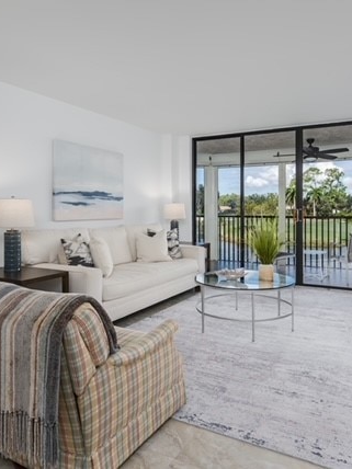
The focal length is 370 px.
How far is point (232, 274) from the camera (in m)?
3.631
